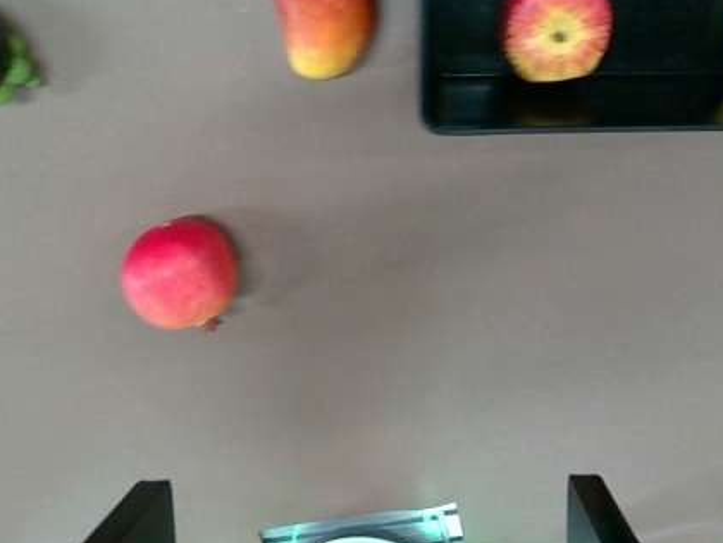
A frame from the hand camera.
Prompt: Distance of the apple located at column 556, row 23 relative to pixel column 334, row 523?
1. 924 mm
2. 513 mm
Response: 2

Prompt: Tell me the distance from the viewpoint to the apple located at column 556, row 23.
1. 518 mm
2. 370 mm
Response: 2

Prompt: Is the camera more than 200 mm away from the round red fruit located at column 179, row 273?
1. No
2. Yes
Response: 2

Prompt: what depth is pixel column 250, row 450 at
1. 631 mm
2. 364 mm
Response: 1

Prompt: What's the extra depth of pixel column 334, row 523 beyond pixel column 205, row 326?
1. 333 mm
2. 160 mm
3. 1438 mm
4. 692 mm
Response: 2

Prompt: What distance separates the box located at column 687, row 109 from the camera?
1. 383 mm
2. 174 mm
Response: 1

